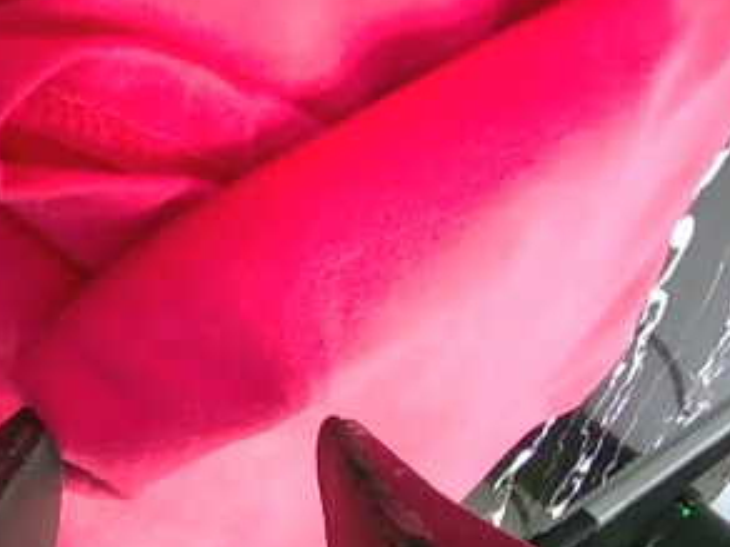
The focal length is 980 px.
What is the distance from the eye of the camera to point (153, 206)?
144 mm

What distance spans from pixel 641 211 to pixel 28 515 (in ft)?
0.532

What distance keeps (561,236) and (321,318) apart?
6.8 cm

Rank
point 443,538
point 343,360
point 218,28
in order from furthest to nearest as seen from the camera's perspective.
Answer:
point 343,360 > point 218,28 > point 443,538

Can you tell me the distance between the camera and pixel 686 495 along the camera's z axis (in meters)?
0.599

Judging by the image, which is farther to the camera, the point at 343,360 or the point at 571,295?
the point at 571,295

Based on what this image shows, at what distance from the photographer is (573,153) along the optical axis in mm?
184

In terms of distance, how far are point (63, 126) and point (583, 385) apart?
0.716ft

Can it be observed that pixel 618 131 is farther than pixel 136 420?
Yes

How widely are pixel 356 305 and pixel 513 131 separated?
0.146 feet

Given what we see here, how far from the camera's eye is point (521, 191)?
177 millimetres

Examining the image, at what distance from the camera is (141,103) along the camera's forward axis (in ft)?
0.439

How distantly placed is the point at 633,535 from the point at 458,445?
359mm

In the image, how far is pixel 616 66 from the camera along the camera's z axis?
189mm

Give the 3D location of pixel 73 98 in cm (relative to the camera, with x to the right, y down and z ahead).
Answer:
(-3.9, -2.3, 12.6)

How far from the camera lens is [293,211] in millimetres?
152

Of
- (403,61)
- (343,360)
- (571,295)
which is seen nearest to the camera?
(343,360)

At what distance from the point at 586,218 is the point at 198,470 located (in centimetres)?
9.4

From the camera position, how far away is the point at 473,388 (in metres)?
0.223

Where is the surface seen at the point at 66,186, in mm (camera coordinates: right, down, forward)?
(-38, -11, 121)

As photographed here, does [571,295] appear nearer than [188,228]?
No

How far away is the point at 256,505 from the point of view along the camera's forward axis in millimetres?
196

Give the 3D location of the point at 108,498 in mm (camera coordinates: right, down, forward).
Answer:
(-42, 37, 153)
